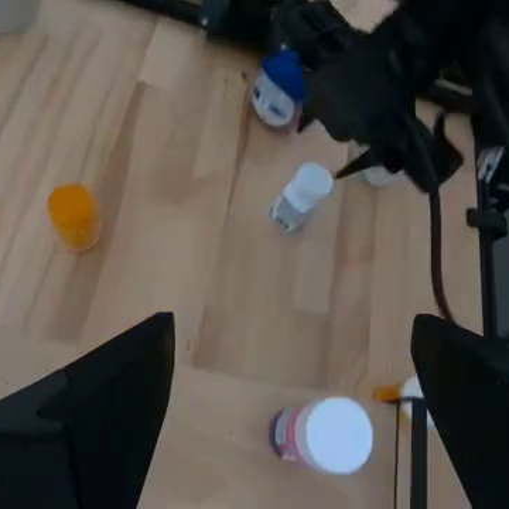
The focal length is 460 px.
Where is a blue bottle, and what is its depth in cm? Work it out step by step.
Pixel: (279, 86)
Opposite edges: (278, 53), (278, 127)
Apparent size = 127 - 53 = 74 px
Real size: about 8.6 cm
Depth = focal length * real size / apparent size = 460 * 8.6 / 74 = 53.5 cm
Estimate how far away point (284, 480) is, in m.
0.299
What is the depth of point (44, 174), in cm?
48.7
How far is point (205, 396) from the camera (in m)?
0.305
